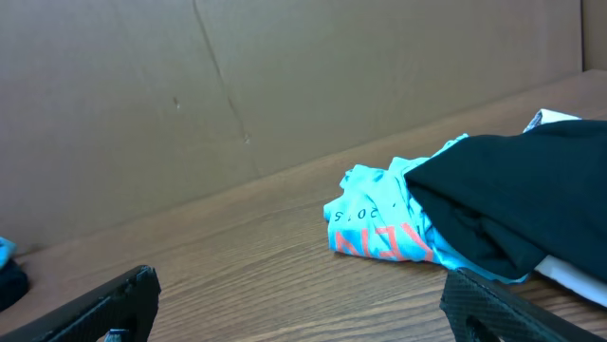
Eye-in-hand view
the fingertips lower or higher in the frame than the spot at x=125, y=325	Higher
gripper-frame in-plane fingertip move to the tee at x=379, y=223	Right 8.4 cm, down 12.1 cm
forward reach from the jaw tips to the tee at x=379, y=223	20.8 cm
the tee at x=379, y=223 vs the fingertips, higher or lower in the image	Higher
